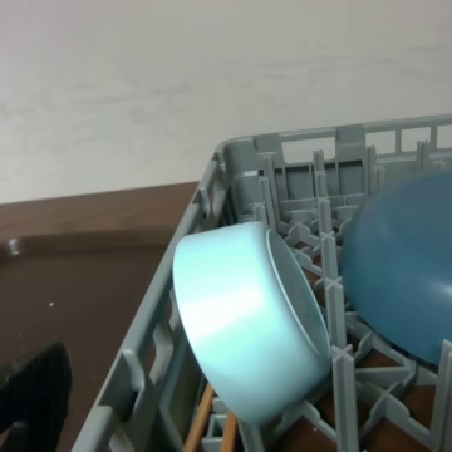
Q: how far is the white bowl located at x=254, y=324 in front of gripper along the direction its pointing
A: 81 millimetres
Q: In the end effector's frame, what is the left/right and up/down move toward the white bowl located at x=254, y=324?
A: left: 8 millimetres; down: 50 millimetres
